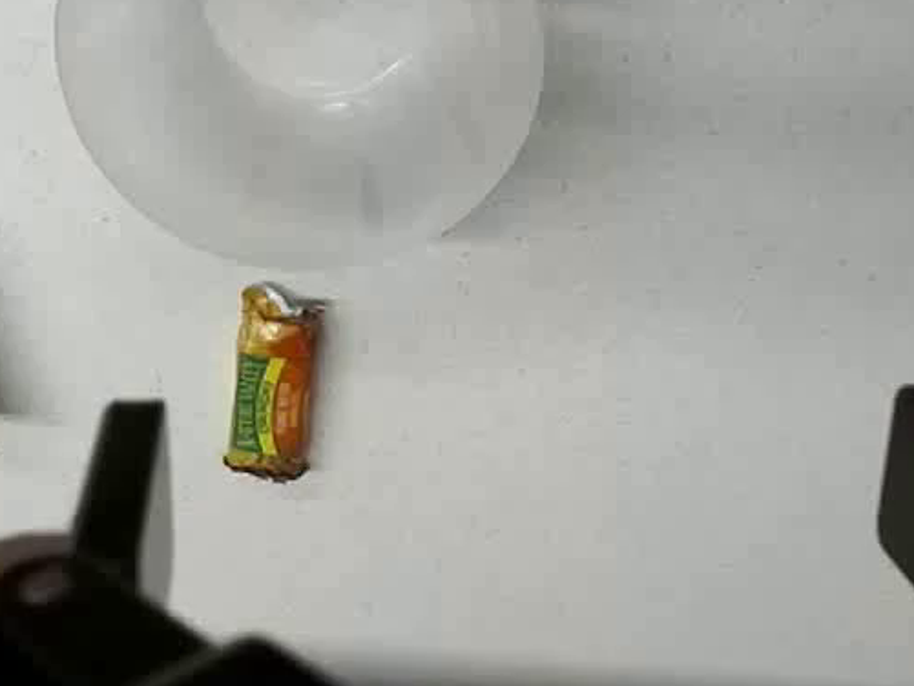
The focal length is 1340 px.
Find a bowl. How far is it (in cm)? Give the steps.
Position in the image: (128, 55)
Opposite edges: (55, 37), (546, 37)
Span in pixels = 546 - 55 = 491 px
Physical span ≈ 19.9 cm
Depth = focal length * physical span / span in pixels = 1340 * 19.9 / 491 = 54.3 cm
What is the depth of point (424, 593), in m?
0.793
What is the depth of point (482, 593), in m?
0.788
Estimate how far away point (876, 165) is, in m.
0.621
